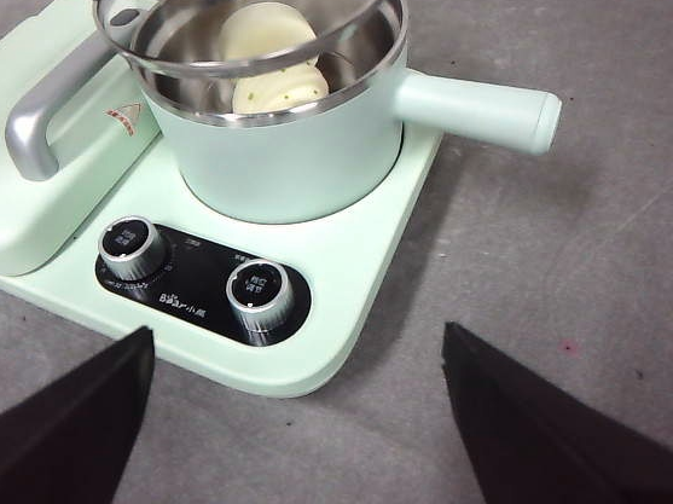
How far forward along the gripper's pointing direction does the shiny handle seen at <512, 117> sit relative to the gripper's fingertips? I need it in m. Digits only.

0.163

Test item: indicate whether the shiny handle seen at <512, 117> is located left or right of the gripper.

right

